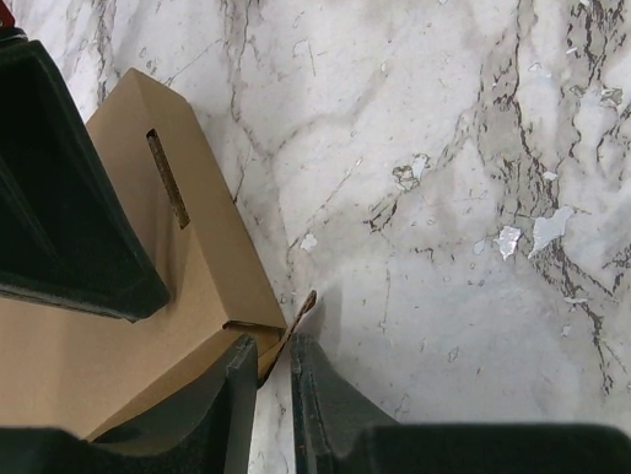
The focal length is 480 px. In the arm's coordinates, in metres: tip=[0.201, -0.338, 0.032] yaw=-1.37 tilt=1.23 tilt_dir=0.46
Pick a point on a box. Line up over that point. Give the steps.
Box: at (16, 364)
Where the gripper would land: (311, 351)
Error right in the picture ≈ -0.131 m
Error up in the picture ≈ 0.001 m
Picture right, in the arm's axes = (cos(yaw), sin(yaw)) = (cos(-1.37), sin(-1.37)) = (0.199, -0.980)
Picture up, in the arm's axes = (-sin(yaw), cos(yaw)) = (0.980, 0.199)
Move = error right × picture right + error up × picture up = -0.131 × (0.199, -0.980) + 0.001 × (0.980, 0.199) = (-0.025, 0.129) m
New position = tip + move = (0.201, -0.338) + (-0.025, 0.129) = (0.176, -0.209) m
Distance to move = √((-0.025)² + 0.129²) = 0.131 m
Lined up before moving (within 0.02 m)? 0.131 ≥ 0.02, so no
